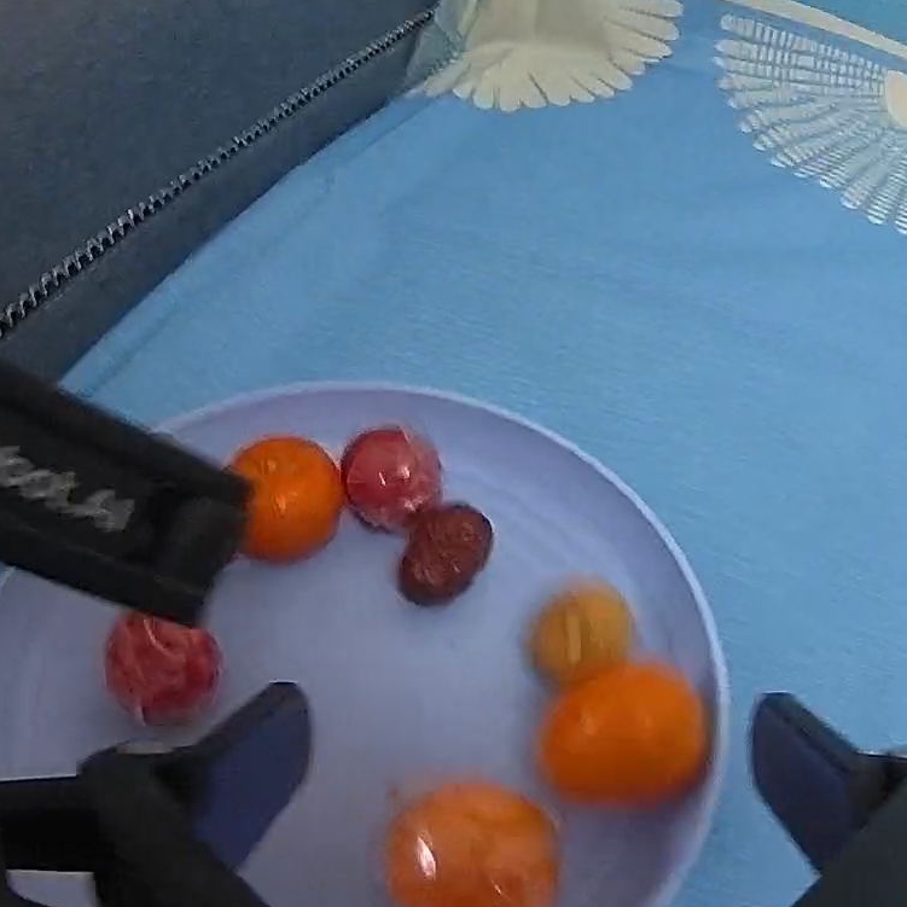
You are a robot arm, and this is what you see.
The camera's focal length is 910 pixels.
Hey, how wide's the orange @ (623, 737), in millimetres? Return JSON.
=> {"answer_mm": 40}
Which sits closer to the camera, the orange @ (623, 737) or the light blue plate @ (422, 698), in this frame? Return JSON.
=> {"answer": "orange"}
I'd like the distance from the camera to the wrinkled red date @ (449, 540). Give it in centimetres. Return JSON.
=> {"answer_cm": 25.5}
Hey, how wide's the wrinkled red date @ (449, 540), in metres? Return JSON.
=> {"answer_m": 0.023}
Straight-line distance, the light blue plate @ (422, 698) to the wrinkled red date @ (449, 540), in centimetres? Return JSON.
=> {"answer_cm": 4.5}
